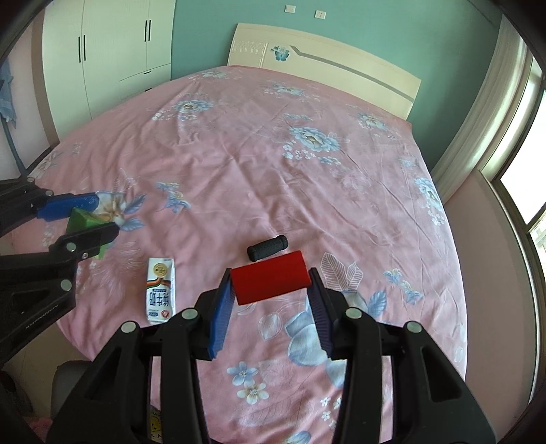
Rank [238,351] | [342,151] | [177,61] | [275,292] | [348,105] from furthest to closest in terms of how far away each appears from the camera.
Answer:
[177,61], [348,105], [342,151], [238,351], [275,292]

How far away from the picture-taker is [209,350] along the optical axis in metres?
0.067

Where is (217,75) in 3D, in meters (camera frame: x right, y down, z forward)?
(-0.411, -1.151, 1.292)

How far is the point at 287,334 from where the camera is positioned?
33.6 centimetres

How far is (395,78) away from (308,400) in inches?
82.76

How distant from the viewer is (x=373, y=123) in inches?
45.81

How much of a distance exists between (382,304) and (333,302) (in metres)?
0.406

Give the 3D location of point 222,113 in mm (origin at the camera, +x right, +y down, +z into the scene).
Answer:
(-217, -500, 836)

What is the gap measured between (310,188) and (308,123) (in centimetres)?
49.4

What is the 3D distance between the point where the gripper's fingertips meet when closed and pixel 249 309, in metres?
0.259

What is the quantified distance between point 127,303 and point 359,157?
0.899 m

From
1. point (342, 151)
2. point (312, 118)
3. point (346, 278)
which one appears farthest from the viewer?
point (312, 118)

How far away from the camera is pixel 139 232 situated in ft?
1.331

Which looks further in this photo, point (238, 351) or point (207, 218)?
point (207, 218)

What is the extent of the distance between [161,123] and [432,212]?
46.70 inches

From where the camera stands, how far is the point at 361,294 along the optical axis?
403 mm

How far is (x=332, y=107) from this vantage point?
3.819ft

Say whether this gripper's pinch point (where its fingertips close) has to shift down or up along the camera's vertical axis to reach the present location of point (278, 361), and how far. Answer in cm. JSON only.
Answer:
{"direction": "down", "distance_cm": 19.7}

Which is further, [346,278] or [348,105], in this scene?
[348,105]

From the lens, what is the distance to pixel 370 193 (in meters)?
0.643

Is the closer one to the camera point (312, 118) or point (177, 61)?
point (312, 118)

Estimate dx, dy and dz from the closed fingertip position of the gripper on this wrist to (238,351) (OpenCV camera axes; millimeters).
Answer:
(-56, 177, 174)

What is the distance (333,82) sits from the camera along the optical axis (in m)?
1.489

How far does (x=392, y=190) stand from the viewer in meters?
0.685

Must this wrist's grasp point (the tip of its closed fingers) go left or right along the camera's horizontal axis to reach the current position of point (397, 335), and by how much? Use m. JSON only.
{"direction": "right", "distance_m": 0.052}

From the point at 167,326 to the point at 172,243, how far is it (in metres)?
0.381

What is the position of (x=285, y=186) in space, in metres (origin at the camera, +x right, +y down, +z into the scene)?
(0.040, -0.102, 0.572)
